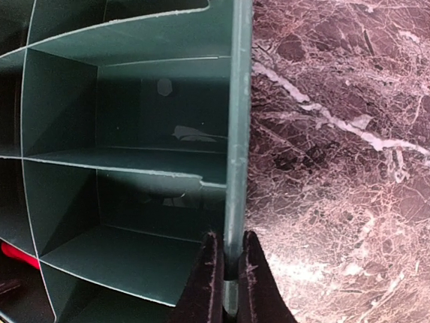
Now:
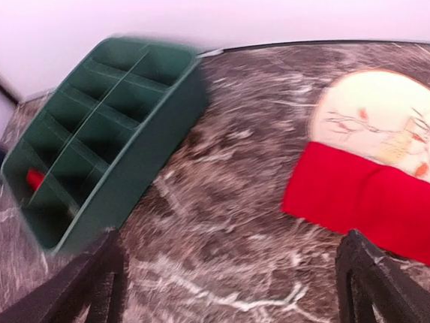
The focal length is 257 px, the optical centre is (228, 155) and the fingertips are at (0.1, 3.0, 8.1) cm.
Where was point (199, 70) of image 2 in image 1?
out of view
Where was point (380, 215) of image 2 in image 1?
out of view
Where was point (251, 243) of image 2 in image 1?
[402, 42]
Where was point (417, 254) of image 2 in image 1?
out of view
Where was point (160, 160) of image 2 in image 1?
out of view
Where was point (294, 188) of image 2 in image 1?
out of view
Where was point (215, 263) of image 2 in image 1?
[342, 56]
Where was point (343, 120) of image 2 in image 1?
out of view
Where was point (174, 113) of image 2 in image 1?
out of view
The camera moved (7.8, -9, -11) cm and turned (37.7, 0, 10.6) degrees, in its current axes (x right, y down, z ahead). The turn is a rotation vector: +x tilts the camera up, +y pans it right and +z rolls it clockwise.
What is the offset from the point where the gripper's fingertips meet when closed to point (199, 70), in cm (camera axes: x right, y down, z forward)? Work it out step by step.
Match in image 1: out of view, so can't triangulate
Depth: about 29.9 cm
Right of the camera: about -3.4 cm
Down from the camera: about -10.2 cm
Offset = (right, down, depth) - fingertips = (-3.4, -10.2, 29.9) - (0.1, 3.0, 8.1) = (-3.5, -13.2, 21.8) cm
Between the fingers? no
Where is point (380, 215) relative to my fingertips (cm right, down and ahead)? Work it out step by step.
Match in image 1: out of view, so can't triangulate
Depth: about 21.0 cm
Right of the camera: about 14.4 cm
Down from the camera: about 5.6 cm
Offset = (right, down, depth) - fingertips = (14.4, 5.6, 21.0) - (0.1, 3.0, 8.1) = (14.3, 2.6, 12.9) cm
Between the fingers? no
